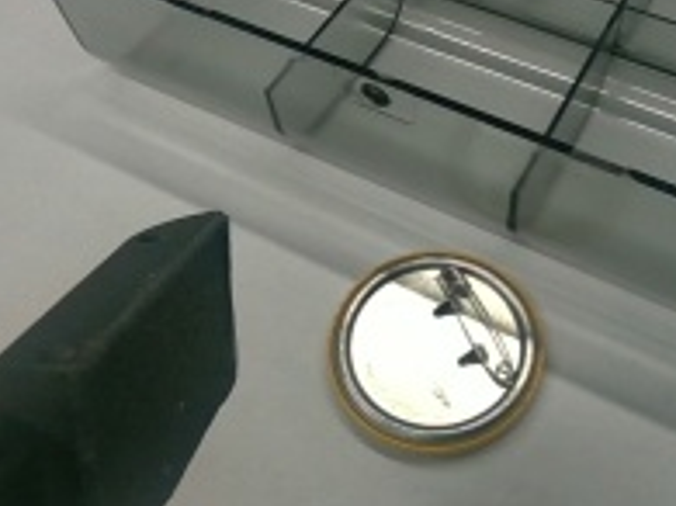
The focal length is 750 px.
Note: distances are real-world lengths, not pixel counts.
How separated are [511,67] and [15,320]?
129mm

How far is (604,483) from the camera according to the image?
0.454 feet

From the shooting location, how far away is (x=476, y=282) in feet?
0.529

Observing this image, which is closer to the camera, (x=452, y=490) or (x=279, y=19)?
(x=452, y=490)

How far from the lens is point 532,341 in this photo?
0.152 metres

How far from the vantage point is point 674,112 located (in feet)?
0.566

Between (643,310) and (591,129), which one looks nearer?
(643,310)

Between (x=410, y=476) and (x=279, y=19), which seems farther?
(x=279, y=19)

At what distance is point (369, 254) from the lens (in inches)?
6.70

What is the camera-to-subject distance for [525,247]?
165 millimetres

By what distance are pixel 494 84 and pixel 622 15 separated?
0.118 ft

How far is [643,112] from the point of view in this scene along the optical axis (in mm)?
175

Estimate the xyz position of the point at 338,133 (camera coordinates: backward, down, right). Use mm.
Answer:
(-164, -26, 1)

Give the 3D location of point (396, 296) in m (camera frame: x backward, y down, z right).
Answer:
(-0.162, 0.009, 0.013)

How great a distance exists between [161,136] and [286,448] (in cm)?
8.8

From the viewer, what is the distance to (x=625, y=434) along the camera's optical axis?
14.2cm

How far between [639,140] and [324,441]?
0.328 ft

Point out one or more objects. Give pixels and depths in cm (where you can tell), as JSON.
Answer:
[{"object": "clear grey compartment box", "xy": [532, 15]}, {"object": "round pin badge", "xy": [438, 351], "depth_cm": 15.4}]
